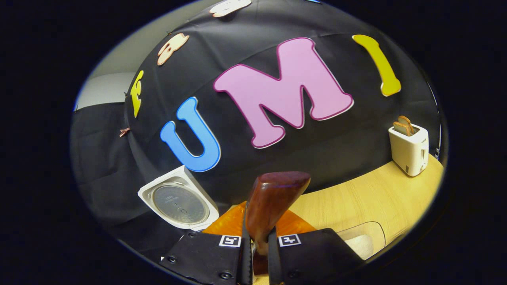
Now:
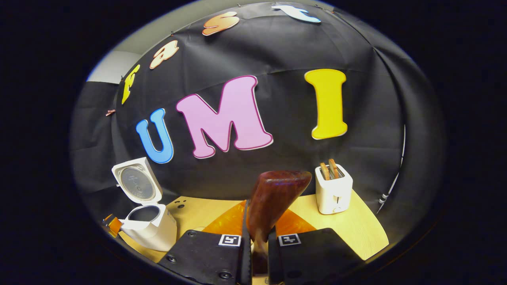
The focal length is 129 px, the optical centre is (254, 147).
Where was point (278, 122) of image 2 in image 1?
[348, 82]
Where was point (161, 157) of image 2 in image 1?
[203, 163]
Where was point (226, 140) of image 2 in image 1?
[300, 111]
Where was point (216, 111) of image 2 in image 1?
[277, 77]
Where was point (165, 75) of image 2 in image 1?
[183, 59]
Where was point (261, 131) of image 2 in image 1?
[339, 92]
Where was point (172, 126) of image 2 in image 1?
[212, 116]
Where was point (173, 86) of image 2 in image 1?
[201, 66]
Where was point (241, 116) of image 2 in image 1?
[311, 78]
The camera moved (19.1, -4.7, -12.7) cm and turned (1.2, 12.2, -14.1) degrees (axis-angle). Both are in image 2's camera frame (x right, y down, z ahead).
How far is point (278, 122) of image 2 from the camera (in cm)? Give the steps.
In image 1: (348, 82)
Lens distortion: too large to triangulate
Estimated depth: about 44.6 cm
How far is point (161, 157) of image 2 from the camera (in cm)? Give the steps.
In image 1: (203, 163)
Lens distortion: too large to triangulate
Estimated depth: about 56.6 cm
